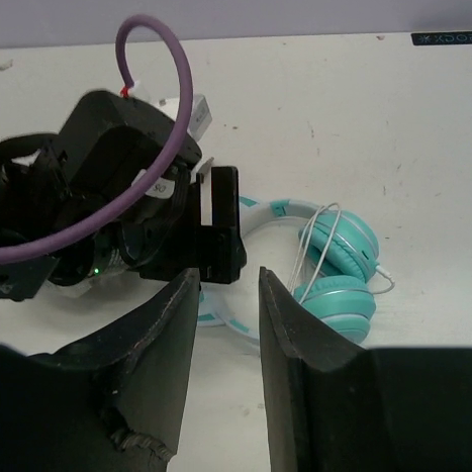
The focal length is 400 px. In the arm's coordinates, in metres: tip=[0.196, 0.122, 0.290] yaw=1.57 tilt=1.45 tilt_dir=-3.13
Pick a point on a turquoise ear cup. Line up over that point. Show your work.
Turquoise ear cup: at (341, 300)
Spot straight below the gripper: (272, 403)
Gap right in the image ≈ 0.069 m
Gap up in the image ≈ 0.072 m
Image right, in the arm's axes = (cos(yaw), sin(yaw)) = (cos(1.57), sin(1.57)) = (0.001, 1.000)
Image up, in the arm's axes = (-sin(yaw), cos(yaw)) = (-1.000, 0.001)
Move = gap right * image right + gap up * image up = 0.069 * (0.001, 1.000) + 0.072 * (-1.000, 0.001) = (-0.072, 0.069) m
Goal = tip + move = (0.196, 0.122) + (-0.072, 0.069) = (0.124, 0.191) m
Length of the move = sqrt((-0.072)^2 + 0.069^2) = 0.100 m
Lined up already (within 0.02 m)? 0.100 >= 0.02, so no
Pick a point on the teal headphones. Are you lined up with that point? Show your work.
Teal headphones: at (339, 242)
Spot straight below the gripper: (272, 403)
Gap right in the image ≈ 0.074 m
Gap up in the image ≈ 0.131 m
Image right, in the arm's axes = (cos(yaw), sin(yaw)) = (cos(1.57), sin(1.57)) = (0.001, 1.000)
Image up, in the arm's axes = (-sin(yaw), cos(yaw)) = (-1.000, 0.001)
Move = gap right * image right + gap up * image up = 0.074 * (0.001, 1.000) + 0.131 * (-1.000, 0.001) = (-0.131, 0.074) m
Goal = tip + move = (0.196, 0.122) + (-0.131, 0.074) = (0.065, 0.196) m
Length of the move = sqrt((-0.131)^2 + 0.074^2) = 0.150 m
Lined up (within 0.02 m)? 0.150 >= 0.02, so no
